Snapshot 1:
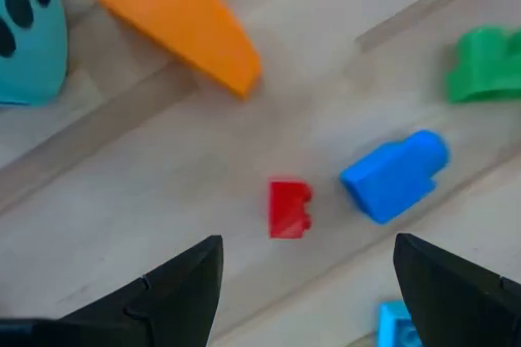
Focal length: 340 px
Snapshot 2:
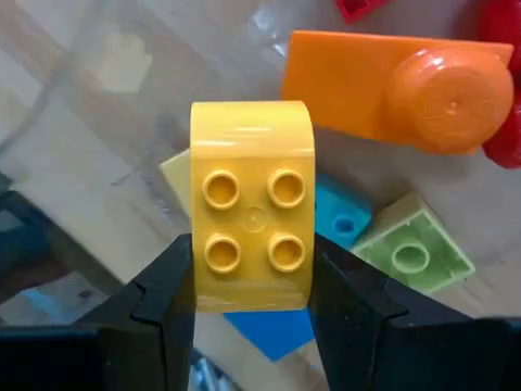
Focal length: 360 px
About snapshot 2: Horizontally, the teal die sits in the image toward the right.
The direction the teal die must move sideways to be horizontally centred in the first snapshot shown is right.
